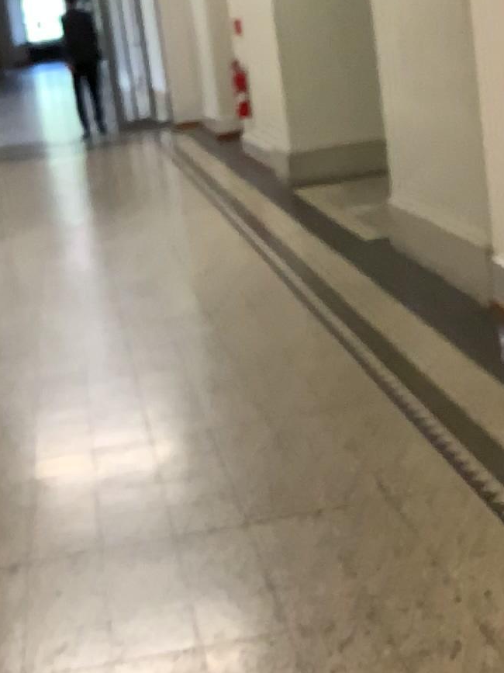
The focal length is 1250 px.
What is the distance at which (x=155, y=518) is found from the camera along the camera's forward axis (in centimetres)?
358

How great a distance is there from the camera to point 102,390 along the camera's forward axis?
4795 millimetres

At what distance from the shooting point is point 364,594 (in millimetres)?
3019

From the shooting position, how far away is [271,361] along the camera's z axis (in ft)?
16.1

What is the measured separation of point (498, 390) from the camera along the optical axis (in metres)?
4.27

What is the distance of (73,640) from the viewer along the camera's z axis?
295 centimetres

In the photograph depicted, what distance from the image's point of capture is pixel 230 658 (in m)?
2.80

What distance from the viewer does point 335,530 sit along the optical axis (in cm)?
339
